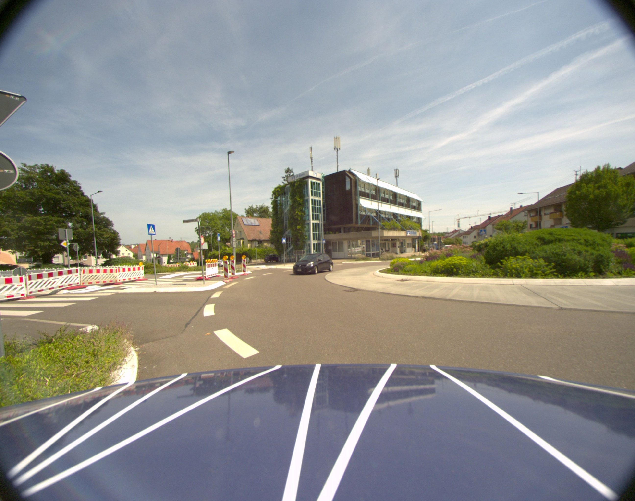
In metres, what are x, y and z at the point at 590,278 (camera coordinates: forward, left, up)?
(7.25, -8.84, -0.84)

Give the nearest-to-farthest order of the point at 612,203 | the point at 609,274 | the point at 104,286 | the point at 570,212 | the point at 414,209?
the point at 609,274 → the point at 104,286 → the point at 612,203 → the point at 570,212 → the point at 414,209

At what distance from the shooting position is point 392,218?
1480 inches

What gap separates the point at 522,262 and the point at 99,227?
42.0m

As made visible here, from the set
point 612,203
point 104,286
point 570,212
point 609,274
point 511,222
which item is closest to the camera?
point 609,274

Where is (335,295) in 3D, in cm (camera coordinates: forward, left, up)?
(822, -60, -155)

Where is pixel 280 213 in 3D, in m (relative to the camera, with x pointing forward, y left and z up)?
(37.72, 6.42, 6.65)

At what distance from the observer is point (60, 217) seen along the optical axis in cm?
2749

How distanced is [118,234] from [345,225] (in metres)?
33.8

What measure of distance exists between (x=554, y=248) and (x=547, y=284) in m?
2.23

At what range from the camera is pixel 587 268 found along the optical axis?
7281 mm

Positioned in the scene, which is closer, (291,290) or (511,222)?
(291,290)

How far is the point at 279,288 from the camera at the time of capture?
10397mm

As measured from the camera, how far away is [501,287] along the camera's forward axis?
7513mm

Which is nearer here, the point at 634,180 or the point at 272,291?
the point at 272,291

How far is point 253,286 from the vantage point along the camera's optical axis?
11.6 meters

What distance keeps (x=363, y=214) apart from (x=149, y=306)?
31.8 meters

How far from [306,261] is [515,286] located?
11303 millimetres

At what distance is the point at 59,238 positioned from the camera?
29.9 metres

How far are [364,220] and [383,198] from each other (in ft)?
26.3

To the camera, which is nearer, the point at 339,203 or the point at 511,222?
the point at 339,203

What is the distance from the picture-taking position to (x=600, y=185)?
24.2 m

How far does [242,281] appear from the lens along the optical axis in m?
13.8
